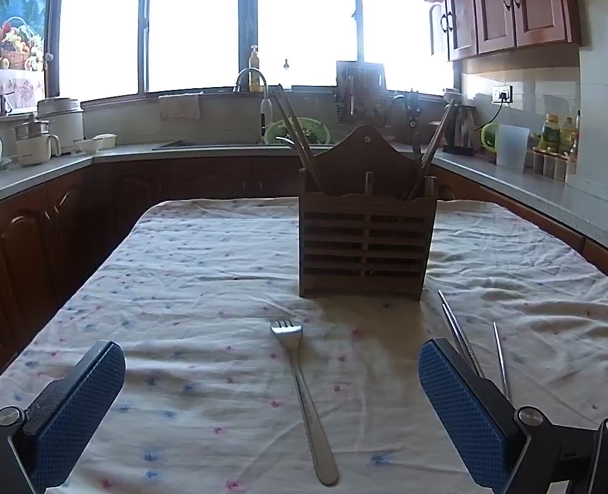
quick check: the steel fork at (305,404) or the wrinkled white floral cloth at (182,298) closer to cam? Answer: steel fork
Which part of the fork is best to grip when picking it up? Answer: The handle, away from the tines.
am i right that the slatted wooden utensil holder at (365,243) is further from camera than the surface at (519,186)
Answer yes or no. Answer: No
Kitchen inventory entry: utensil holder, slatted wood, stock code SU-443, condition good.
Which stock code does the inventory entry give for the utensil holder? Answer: SU-443
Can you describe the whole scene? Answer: A table covered with a wrinkled floral cloth stands in a kitchen, holding a fork, thin metal sticks and a slatted wooden holder. Counters and dark reddish-brown cabinets surround it, with bright windows at the back. Two dark blue gripper pads show at the lower edges of the view.
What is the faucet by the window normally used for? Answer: It is normally used to run water for washing and rinsing.
